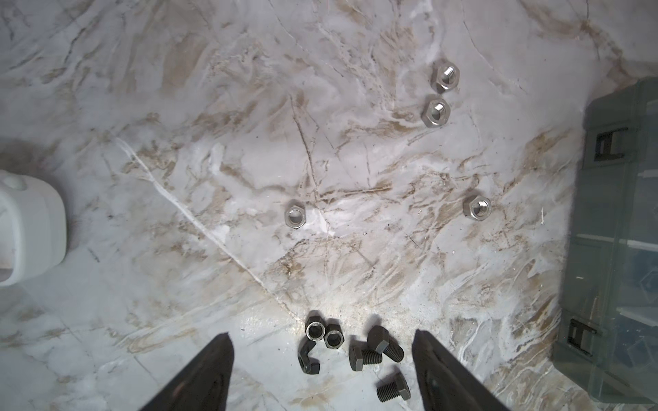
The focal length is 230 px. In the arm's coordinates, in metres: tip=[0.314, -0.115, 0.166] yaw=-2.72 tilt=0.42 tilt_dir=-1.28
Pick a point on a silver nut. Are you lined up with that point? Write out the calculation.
Silver nut: at (476, 204)
Where the gripper would land: (314, 258)
Gap right in the picture ≈ 0.179 m
Gap up in the picture ≈ 0.055 m
Picture right, in the arm's axes = (cos(yaw), sin(yaw)) = (cos(-2.72), sin(-2.72)) = (-0.912, -0.409)
Picture up, in the arm's axes = (-sin(yaw), cos(yaw)) = (0.409, -0.912)
Move = gap right × picture right + gap up × picture up = 0.179 × (-0.912, -0.409) + 0.055 × (0.409, -0.912) = (-0.141, -0.123) m
New position = tip + move = (0.314, -0.115) + (-0.141, -0.123) = (0.173, -0.238) m
Distance to move = √((-0.141)² + (-0.123)²) = 0.187 m
Lined up (within 0.02 m)? 0.187 ≥ 0.02, so no
